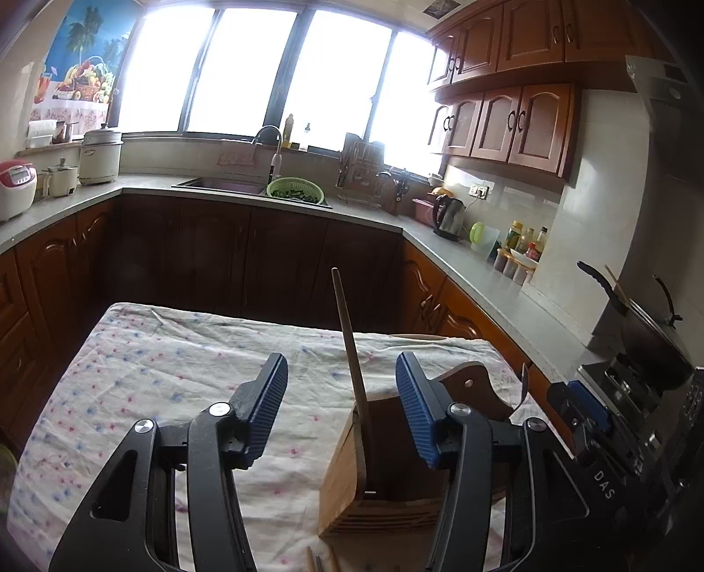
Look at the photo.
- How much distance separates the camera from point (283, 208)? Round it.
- The depth is 115 centimeters.
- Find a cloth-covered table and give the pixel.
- (145, 365)
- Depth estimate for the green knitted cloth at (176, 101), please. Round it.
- There isn't a green knitted cloth in this view.
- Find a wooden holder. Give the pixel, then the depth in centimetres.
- (348, 480), 14 centimeters
